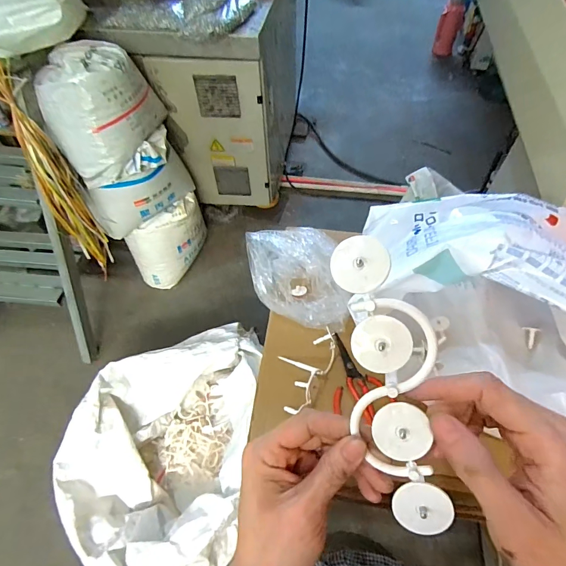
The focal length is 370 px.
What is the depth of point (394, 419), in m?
0.216
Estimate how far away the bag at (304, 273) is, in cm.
66.4
